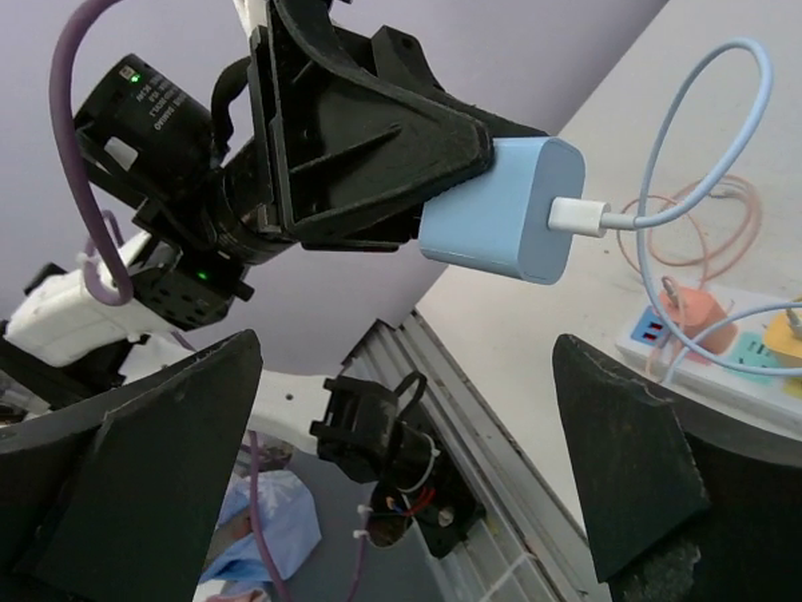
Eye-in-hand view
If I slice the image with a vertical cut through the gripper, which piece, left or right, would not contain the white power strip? left
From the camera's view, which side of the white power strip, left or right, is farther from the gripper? right
